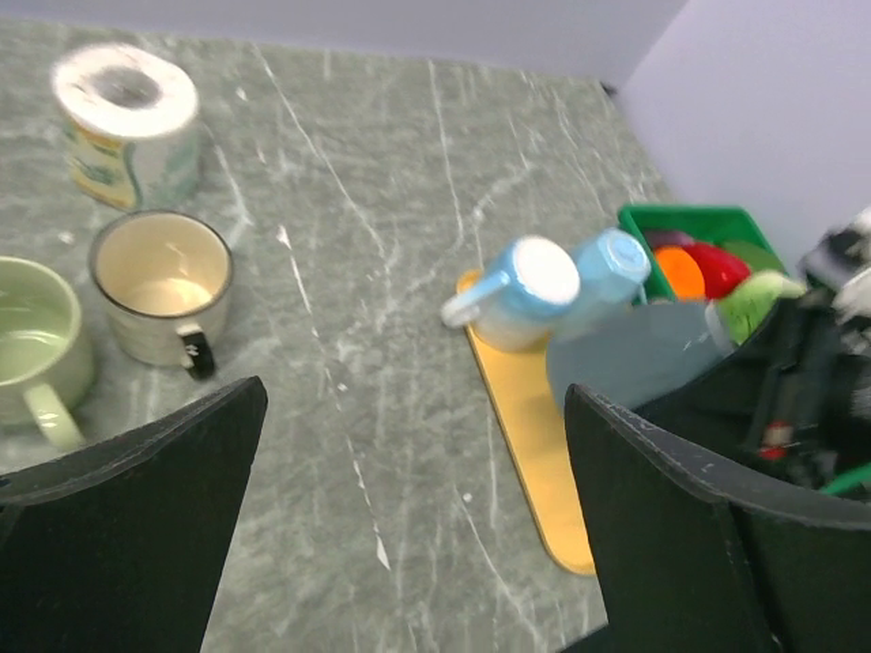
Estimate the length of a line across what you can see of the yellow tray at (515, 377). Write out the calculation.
Physical size ≈ 21.1 cm
Edges: (510, 354), (590, 573)
Size in pixels = √((590 - 510)² + (573 - 354)²) = 233 px
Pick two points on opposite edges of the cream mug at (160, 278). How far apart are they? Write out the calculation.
Physical size ≈ 11.4 cm
Edges: (141, 361), (175, 213)
Size in pixels = √((175 - 141)² + (361 - 213)²) = 152 px
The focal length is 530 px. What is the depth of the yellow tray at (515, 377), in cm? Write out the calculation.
Distance = focal length · physical size / size in pixels = 530 · 21.1 / 233 = 48.0 cm
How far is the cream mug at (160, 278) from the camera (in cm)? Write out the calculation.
Distance = focal length · physical size / size in pixels = 530 · 11.4 / 152 = 39.8 cm
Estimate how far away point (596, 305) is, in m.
0.522
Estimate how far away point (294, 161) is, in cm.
56.4
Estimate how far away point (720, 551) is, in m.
0.068
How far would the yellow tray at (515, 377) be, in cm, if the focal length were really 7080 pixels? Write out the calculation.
Distance = focal length · physical size / size in pixels = 7080 · 21.1 / 233 = 641.2 cm
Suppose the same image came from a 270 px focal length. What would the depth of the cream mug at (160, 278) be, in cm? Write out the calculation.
Distance = focal length · physical size / size in pixels = 270 · 11.4 / 152 = 20.2 cm
